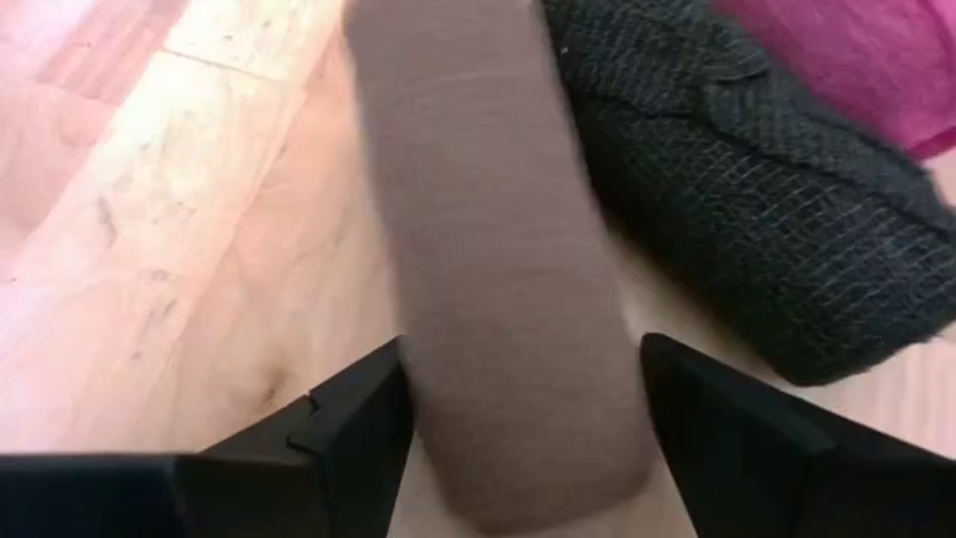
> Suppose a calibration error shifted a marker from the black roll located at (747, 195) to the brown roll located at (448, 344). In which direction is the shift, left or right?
Left
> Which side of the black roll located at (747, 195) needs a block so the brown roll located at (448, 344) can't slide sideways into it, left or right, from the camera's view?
Left
